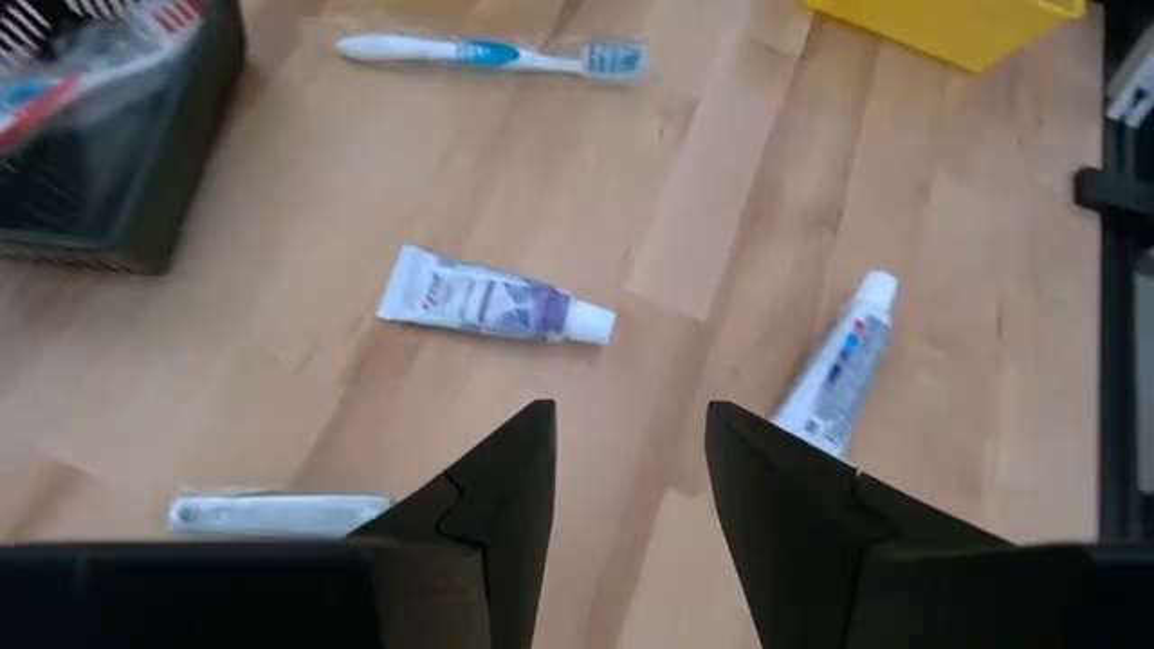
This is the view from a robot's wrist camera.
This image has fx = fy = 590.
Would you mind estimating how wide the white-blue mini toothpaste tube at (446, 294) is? 0.027m.
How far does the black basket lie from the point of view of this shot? 0.254m.
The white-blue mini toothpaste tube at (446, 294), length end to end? 0.101m.
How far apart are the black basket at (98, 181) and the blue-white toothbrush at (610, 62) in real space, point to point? 0.245m.
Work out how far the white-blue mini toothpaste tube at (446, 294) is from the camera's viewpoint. 0.249m.
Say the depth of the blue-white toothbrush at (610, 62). 0.305m.
